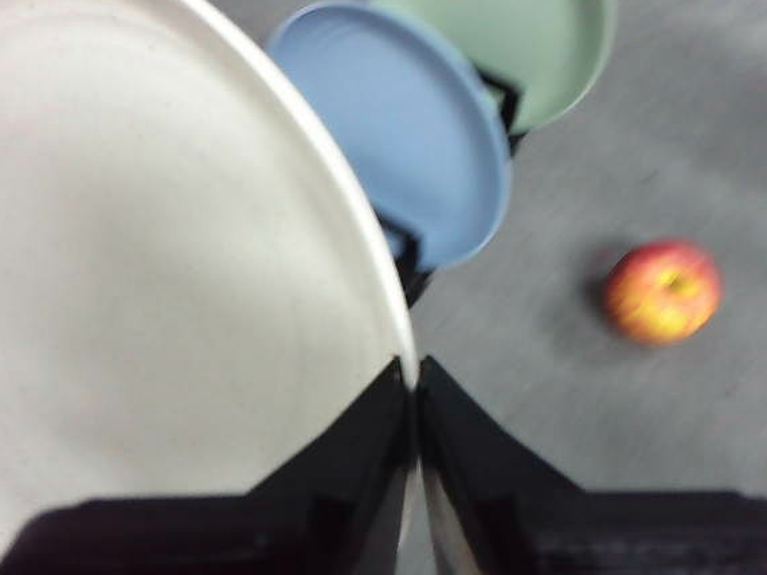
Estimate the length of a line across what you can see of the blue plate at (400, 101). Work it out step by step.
Actual span ≈ 17.8 cm
Opposite edges: (330, 0), (491, 237)
Span in the image = √((491 - 330)² + (237 - 0)²) = 287 px
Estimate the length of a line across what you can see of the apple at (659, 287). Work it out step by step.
Actual span ≈ 6.8 cm
Opposite edges: (626, 254), (699, 327)
Span in the image = √((699 - 626)² + (327 - 254)²) = 103 px
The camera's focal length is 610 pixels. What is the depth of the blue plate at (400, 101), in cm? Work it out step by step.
Distance = focal length · actual span / span in the image = 610 · 17.8 / 287 = 37.8 cm
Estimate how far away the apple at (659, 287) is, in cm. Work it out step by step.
Distance = focal length · actual span / span in the image = 610 · 6.8 / 103 = 40.3 cm
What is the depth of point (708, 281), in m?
0.42
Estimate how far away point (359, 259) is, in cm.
13.4
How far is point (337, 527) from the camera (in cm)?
6.7
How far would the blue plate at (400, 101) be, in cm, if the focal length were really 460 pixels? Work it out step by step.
Distance = focal length · actual span / span in the image = 460 · 17.8 / 287 = 28.5 cm
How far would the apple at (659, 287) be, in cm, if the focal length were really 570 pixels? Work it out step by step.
Distance = focal length · actual span / span in the image = 570 · 6.8 / 103 = 37.6 cm
